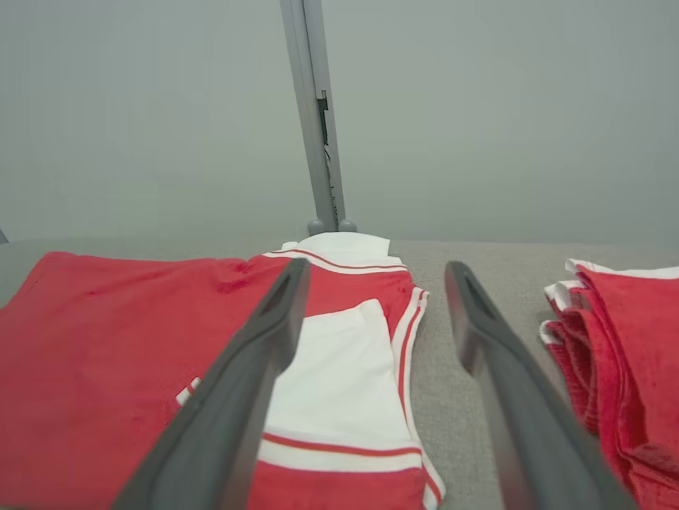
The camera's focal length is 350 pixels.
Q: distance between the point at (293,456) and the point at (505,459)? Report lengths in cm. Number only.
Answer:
14.6
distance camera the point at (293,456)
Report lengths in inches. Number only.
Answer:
7.2
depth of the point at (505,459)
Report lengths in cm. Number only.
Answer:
6.3
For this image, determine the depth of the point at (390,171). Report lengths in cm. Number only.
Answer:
67.0
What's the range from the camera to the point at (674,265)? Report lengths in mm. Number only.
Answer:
326
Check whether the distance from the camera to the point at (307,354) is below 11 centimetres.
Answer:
No.
